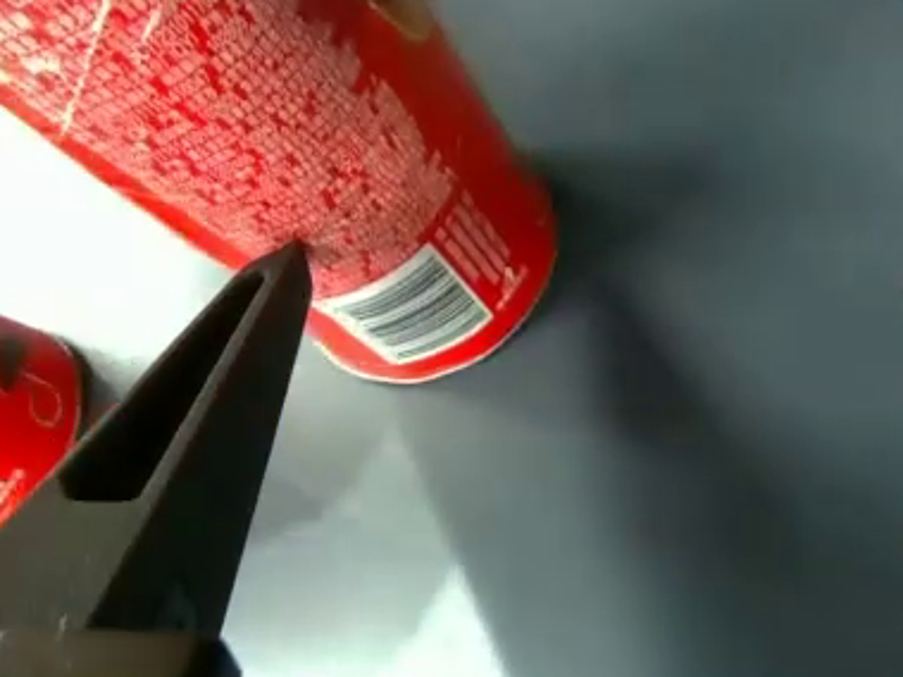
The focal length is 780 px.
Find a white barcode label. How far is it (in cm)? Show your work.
Location: (415, 311)
Opposite edges: (358, 337), (464, 282)
Span in pixels = sqrt((464 - 358)**2 + (337 - 282)**2) = 119 px
True span ~ 2.4 cm
Depth = focal length * true span / span in pixels = 780 * 2.4 / 119 = 15.7 cm
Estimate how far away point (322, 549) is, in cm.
17.2
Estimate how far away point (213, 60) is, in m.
0.101
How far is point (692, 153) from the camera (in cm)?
18.8
